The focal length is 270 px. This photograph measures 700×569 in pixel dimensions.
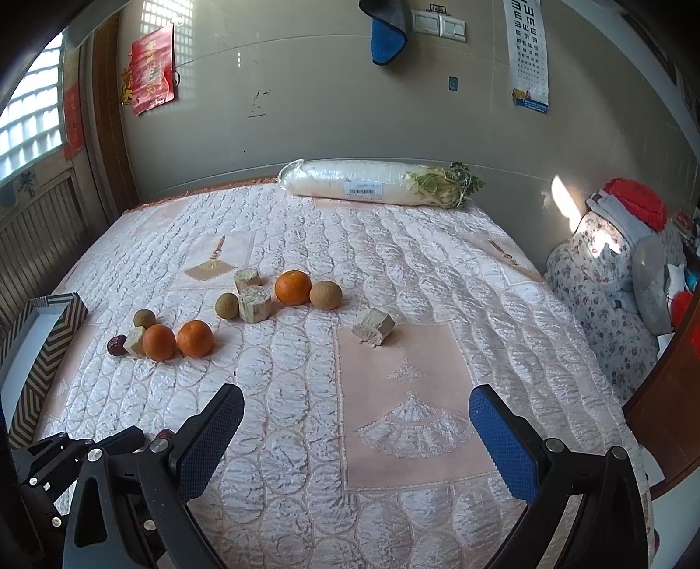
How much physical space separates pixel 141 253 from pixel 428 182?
47.1 centimetres

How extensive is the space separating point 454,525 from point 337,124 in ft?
2.717

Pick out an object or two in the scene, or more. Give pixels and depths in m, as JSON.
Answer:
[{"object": "bagged white radish", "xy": [372, 186], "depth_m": 0.383}]

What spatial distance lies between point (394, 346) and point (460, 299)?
0.295ft

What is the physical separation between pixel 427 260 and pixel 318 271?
12.4 centimetres

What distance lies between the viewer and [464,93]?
557mm

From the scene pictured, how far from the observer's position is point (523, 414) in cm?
16.0

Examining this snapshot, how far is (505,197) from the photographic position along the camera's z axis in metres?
0.809

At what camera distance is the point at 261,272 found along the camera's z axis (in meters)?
0.286

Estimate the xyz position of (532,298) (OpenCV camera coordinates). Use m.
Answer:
(0.193, -0.013, 0.241)

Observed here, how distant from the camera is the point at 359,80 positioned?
533 millimetres

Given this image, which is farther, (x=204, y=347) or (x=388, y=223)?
(x=388, y=223)

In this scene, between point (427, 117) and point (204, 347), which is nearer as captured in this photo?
point (204, 347)

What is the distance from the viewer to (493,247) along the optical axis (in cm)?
32.4

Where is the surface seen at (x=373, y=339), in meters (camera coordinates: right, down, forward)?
(0.017, 0.022, 0.210)

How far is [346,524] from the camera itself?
11.9 centimetres

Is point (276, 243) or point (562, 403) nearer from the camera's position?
point (562, 403)

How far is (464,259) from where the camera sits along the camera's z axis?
290 mm
